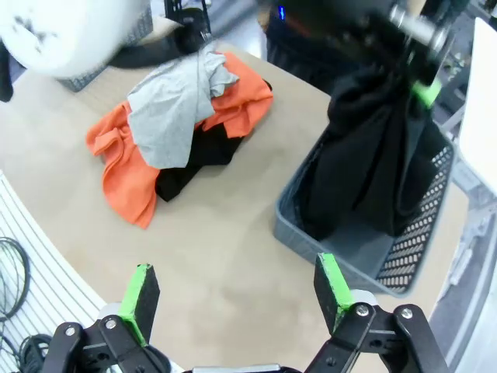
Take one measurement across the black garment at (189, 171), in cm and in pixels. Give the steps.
Actual size ≈ 16.1 cm
Opposite edges: (165, 200), (225, 131)
Apparent size = √((225 − 165)² + (200 − 131)²) = 91 px
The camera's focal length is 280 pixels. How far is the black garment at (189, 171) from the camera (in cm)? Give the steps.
Distance = focal length × actual size / apparent size = 280 × 16.1 / 91 = 49.5 cm
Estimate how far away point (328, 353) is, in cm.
7.5
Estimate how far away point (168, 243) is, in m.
0.45
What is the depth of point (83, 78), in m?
0.56
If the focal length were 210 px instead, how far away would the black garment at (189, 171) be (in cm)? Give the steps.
Distance = focal length × actual size / apparent size = 210 × 16.1 / 91 = 37.2 cm
